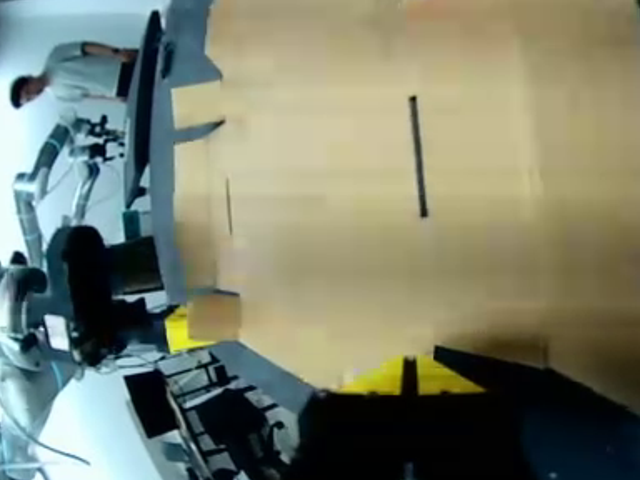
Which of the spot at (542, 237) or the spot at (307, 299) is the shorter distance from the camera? spot at (542, 237)
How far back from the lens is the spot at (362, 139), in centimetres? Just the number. 13.8
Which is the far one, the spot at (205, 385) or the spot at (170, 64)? spot at (205, 385)
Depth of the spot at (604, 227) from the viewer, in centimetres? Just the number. 6.7
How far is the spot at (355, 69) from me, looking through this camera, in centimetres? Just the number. 13.7
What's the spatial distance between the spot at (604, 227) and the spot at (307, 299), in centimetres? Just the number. 14.9
